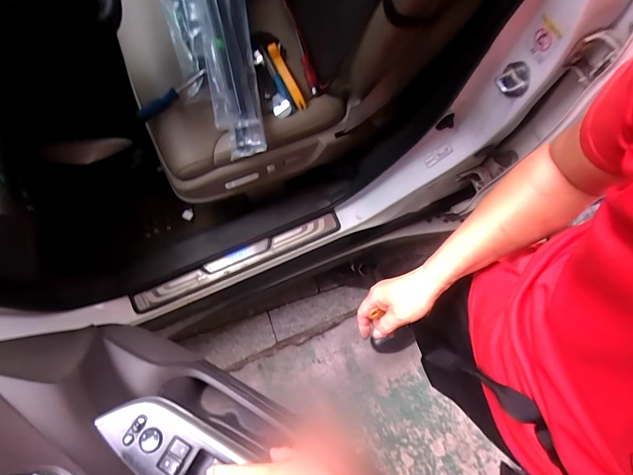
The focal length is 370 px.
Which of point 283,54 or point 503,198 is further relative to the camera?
point 283,54

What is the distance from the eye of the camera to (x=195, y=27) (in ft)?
2.560

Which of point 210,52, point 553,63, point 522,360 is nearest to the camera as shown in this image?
point 522,360

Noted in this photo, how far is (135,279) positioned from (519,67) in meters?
0.932

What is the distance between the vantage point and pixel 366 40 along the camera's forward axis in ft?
2.196

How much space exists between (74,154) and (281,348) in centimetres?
89.8

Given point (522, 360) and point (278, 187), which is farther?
point (278, 187)

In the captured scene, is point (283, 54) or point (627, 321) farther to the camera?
point (283, 54)

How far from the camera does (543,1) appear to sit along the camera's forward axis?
1.596 ft

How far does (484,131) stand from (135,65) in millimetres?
707

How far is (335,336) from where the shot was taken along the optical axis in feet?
4.458

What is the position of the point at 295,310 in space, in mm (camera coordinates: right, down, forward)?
(-82, 277, 1389)

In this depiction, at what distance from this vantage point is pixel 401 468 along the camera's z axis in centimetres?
118.7

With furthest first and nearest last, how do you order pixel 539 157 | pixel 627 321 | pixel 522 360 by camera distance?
1. pixel 539 157
2. pixel 522 360
3. pixel 627 321

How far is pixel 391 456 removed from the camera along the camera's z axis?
1.199m

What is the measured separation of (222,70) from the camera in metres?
0.773

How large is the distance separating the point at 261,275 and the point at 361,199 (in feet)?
1.161

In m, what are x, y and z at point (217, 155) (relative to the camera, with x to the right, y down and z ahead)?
(-0.210, -0.174, 0.773)

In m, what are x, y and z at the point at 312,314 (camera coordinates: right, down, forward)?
(-0.017, 0.291, 1.387)

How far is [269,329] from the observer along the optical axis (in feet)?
4.459

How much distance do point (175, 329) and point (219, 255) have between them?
10.89 inches

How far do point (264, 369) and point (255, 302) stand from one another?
0.281 meters

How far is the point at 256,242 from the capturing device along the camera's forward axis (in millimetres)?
1007
